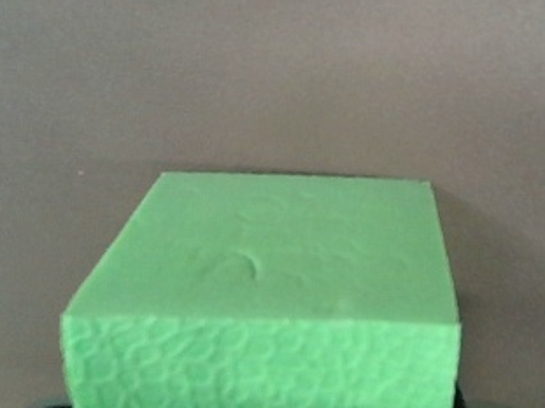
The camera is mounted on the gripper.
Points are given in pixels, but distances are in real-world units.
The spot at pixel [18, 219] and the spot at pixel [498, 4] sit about 12.7 centimeters from each other.
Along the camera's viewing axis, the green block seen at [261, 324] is 10.0 centimeters out.
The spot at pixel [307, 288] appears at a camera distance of 10.8 centimeters.
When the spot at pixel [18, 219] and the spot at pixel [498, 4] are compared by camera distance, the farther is the spot at pixel [18, 219].
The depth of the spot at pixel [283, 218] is 13.3 centimeters.
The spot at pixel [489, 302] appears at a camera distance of 15.9 centimeters.
